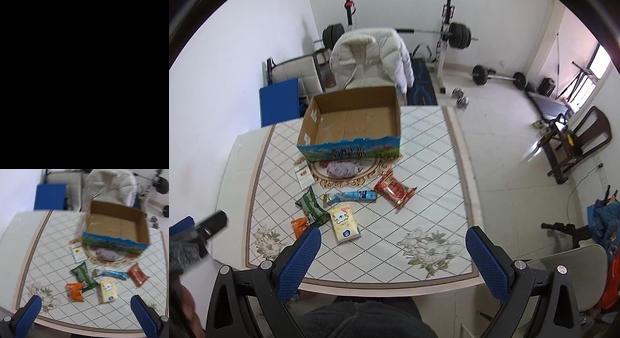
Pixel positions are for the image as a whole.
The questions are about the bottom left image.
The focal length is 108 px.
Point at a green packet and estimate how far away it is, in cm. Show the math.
Location: (84, 275)
Edges: (76, 266), (91, 289)
Apparent span = √((91 − 76)² + (289 − 266)²) = 27 px
Real span ≈ 12.0 cm
Depth = focal length × real span / apparent span = 108 × 12.0 / 27 = 48.0 cm
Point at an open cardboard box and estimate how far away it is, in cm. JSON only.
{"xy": [116, 226], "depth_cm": 60.3}
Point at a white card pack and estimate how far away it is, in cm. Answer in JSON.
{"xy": [78, 254], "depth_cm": 54.3}
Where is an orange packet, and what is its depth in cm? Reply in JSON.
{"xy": [75, 289], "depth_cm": 43.1}
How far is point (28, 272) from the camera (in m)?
0.509
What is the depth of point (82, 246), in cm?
56.3
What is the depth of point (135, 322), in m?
0.425
